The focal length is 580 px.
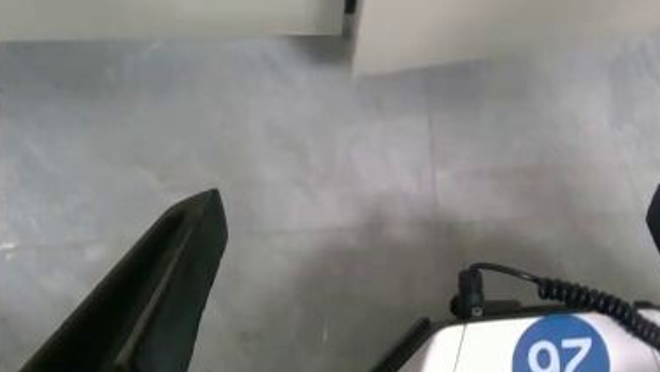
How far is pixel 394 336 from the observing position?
756 millimetres

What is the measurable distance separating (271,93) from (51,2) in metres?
0.29

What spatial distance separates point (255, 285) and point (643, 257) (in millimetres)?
555

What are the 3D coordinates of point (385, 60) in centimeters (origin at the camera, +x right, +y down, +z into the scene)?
(7.1, -15.7, 73.7)

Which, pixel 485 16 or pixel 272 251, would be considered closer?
pixel 485 16

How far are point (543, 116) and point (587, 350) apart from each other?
1.310ft

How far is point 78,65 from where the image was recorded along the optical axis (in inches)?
31.01

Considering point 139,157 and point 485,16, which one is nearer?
point 485,16

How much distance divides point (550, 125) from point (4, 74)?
726mm

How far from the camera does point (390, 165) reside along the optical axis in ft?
2.60

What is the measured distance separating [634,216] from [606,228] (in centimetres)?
4.8

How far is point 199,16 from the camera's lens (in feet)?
1.96

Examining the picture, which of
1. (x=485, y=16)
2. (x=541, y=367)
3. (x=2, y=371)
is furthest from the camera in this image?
(x=2, y=371)

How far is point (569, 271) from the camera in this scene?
777 millimetres

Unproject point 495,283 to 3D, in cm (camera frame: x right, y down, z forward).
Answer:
(22.8, 13.4, 76.5)

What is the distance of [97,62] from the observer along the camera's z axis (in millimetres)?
790

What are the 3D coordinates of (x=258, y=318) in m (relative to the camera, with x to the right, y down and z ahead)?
(-0.092, 0.174, 0.754)

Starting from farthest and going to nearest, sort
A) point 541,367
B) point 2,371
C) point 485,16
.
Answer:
point 2,371
point 485,16
point 541,367

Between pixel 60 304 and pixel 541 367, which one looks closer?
pixel 541 367

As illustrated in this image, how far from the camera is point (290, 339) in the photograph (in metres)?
0.75

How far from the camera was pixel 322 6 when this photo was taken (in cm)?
58.9

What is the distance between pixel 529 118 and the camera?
808 millimetres

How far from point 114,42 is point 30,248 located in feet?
0.93
